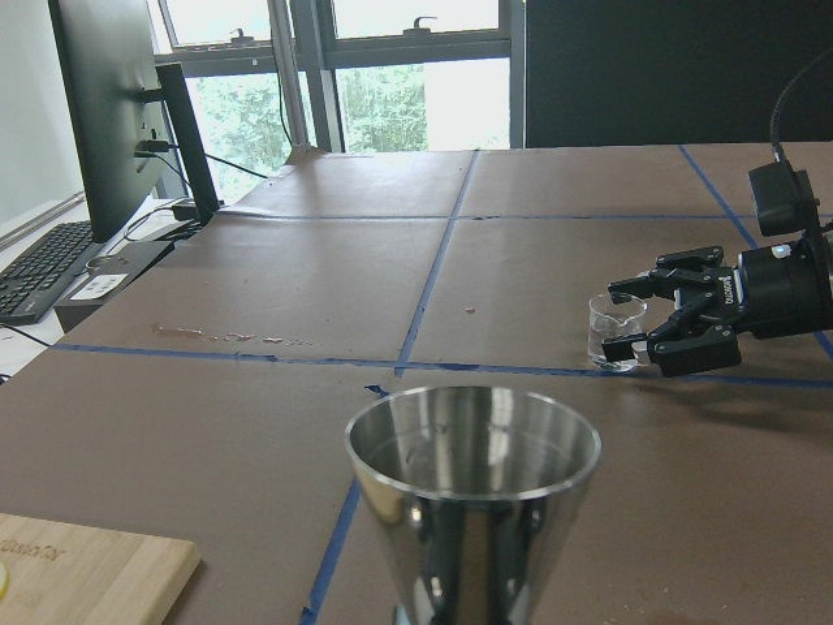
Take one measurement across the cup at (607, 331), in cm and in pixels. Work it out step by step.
Real span ≈ 4.5 cm
Edges: (589, 331), (640, 333)
Span in pixels = sqrt((640 - 589)^2 + (333 - 331)^2) = 51 px
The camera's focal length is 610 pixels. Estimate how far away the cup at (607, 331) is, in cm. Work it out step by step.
Distance from the camera = focal length * real span / span in pixels = 610 * 4.5 / 51 = 53.8 cm
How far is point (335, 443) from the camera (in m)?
0.498
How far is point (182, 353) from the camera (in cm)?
63.8
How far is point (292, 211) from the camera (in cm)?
100.6
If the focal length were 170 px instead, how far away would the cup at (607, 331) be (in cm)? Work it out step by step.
Distance from the camera = focal length * real span / span in pixels = 170 * 4.5 / 51 = 15.0 cm
